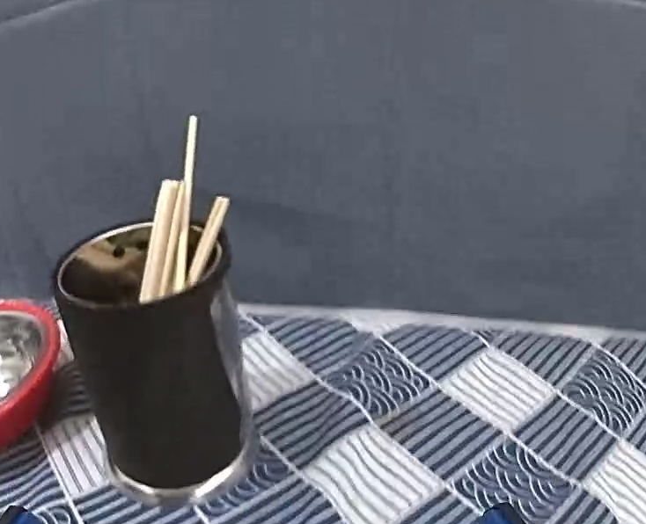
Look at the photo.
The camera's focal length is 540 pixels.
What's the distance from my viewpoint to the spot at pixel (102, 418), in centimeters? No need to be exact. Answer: 31 cm.
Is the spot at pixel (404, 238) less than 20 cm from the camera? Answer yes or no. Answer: No.
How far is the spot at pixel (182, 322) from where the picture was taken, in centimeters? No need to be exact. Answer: 28 cm.
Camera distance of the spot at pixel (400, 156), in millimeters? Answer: 433 mm.
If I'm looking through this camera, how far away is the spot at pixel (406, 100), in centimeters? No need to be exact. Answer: 41 cm.
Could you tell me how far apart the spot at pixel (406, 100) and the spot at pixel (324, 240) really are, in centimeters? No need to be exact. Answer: 15 cm.
